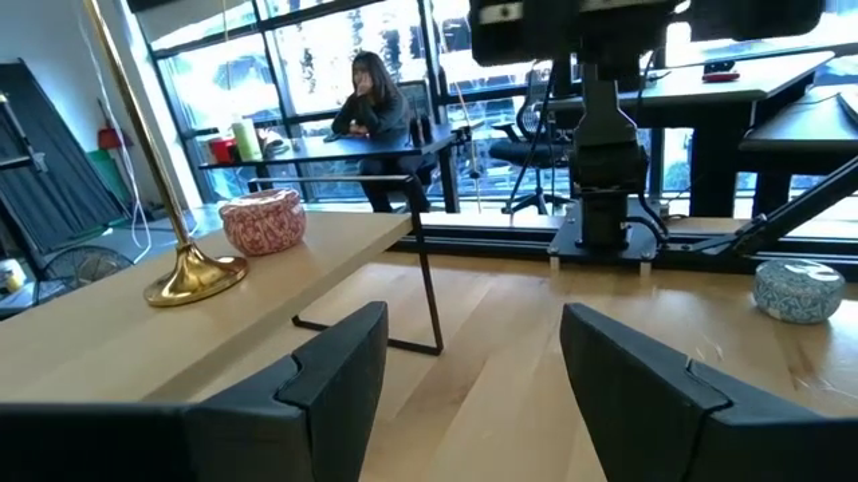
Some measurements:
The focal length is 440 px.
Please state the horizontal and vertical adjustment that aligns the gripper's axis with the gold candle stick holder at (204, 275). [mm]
Aligning the claw with the gold candle stick holder at (204, 275) in the gripper frame takes 168 millimeters left and 65 millimeters down.
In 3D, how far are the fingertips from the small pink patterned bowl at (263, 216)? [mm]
The small pink patterned bowl at (263, 216) sits 265 millimeters from the gripper's fingertips.
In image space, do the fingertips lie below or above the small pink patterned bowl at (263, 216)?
The fingertips appear below the small pink patterned bowl at (263, 216) in the photo.
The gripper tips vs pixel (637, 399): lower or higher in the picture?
In the picture, the gripper tips appear higher than pixel (637, 399).
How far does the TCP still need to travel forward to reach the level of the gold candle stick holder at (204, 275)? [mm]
Along the tool axis, the gold candle stick holder at (204, 275) sits beyond the tool tip by 175 millimeters.
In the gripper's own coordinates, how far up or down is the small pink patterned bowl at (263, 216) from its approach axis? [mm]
In the end effector's frame, the vertical correction needed to align with the small pink patterned bowl at (263, 216) is 37 millimeters down.
